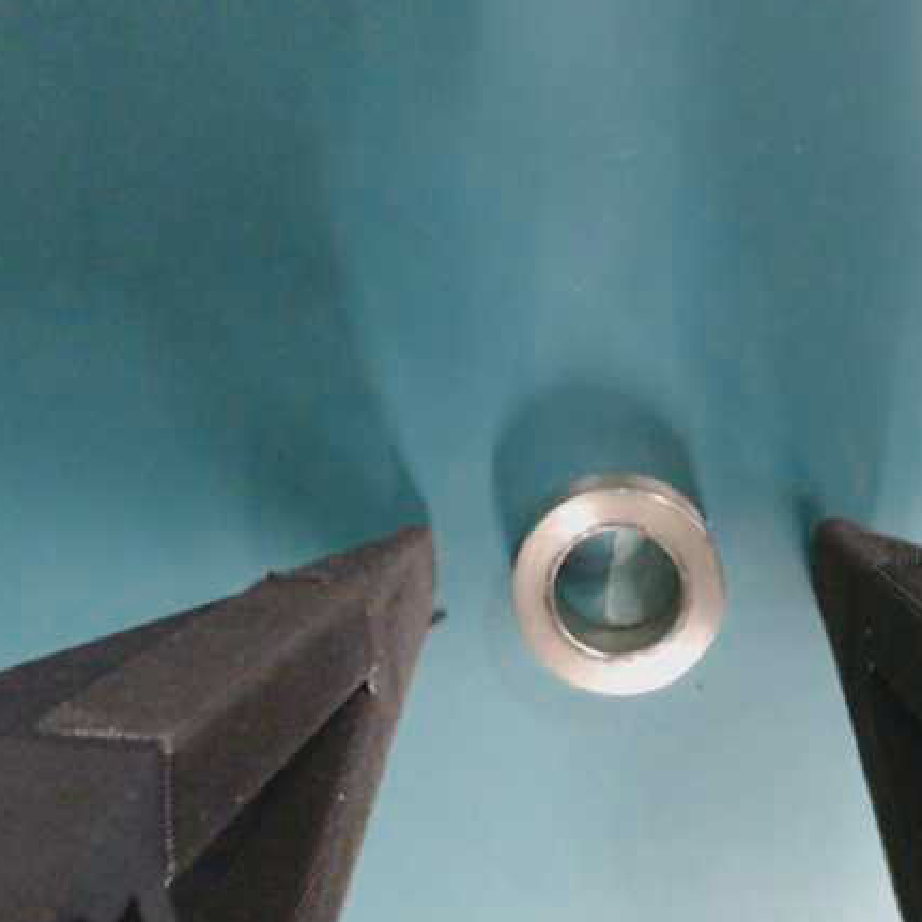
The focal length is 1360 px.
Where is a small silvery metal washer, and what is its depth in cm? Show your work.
Position in the image: (617, 657)
Edge pixels: (546, 666), (696, 508)
Span in the image = √((696 - 546)² + (666 - 508)²) = 218 px
Real span ≈ 2.4 cm
Depth = focal length × real span / span in the image = 1360 × 2.4 / 218 = 15.0 cm
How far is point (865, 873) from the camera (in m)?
0.160
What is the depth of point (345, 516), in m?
0.150
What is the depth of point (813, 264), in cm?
14.6
